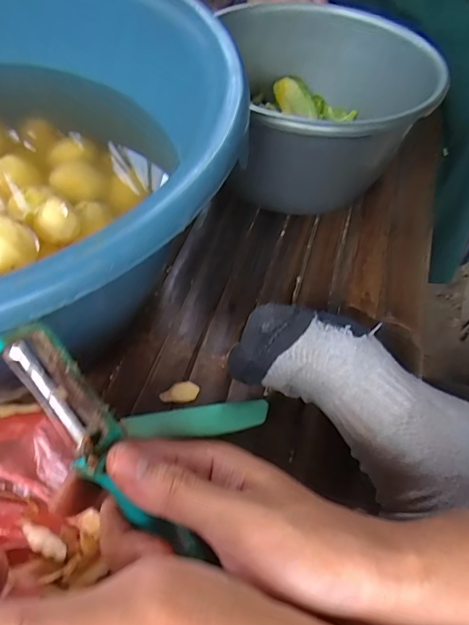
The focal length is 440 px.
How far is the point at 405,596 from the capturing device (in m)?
0.17

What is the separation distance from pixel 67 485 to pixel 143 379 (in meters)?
0.19

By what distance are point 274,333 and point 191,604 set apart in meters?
0.17

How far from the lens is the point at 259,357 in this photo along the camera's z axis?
0.28 m

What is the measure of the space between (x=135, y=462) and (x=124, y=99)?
0.34m

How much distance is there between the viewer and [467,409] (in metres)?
0.31

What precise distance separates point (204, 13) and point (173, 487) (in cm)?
32.3

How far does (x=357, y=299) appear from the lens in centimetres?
40.7

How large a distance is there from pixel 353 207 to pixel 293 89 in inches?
6.43

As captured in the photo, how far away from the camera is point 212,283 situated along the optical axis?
418 millimetres

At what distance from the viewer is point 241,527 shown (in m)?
0.15

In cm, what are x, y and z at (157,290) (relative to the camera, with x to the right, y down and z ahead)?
(-7.1, -1.9, 40.3)

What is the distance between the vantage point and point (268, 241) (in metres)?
0.46

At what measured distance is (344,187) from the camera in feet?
1.46

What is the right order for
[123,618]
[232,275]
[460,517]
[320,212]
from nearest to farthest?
[123,618]
[460,517]
[232,275]
[320,212]

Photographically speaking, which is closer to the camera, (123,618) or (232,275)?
(123,618)

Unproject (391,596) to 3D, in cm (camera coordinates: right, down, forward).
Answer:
(6.1, 11.0, 16.6)

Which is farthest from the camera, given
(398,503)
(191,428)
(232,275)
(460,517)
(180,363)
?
(232,275)

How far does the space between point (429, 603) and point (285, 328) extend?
0.495 feet

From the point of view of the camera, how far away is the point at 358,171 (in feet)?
1.40

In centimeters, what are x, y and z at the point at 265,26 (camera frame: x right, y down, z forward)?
(3.4, -32.1, 52.7)

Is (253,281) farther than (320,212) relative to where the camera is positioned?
No

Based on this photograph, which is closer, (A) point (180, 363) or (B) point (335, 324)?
(B) point (335, 324)
